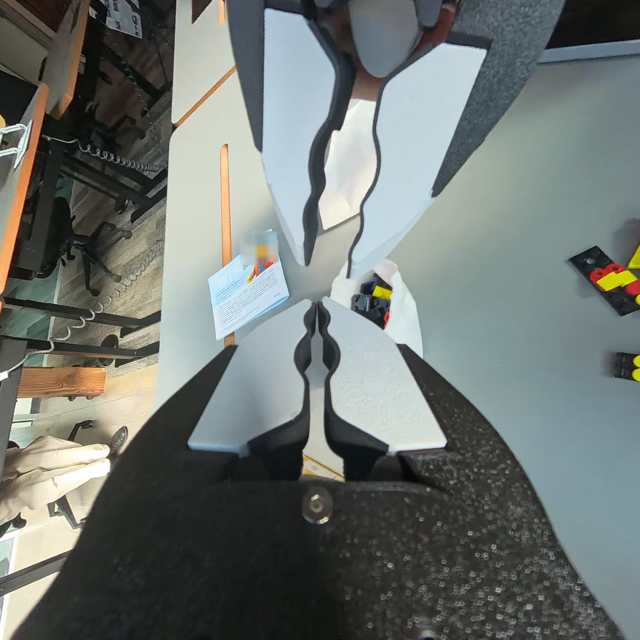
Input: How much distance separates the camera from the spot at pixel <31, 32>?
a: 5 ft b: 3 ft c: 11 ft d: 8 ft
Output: c: 11 ft
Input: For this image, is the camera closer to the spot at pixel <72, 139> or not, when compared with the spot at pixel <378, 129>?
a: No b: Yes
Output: a: No
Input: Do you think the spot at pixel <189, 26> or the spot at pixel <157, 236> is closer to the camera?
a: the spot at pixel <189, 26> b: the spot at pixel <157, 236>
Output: a: the spot at pixel <189, 26>
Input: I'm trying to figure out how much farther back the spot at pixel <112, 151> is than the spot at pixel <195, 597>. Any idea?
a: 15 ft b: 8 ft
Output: b: 8 ft
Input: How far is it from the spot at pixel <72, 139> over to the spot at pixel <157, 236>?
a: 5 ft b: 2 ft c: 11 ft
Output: b: 2 ft
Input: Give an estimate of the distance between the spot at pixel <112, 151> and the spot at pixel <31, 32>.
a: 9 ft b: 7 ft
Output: a: 9 ft
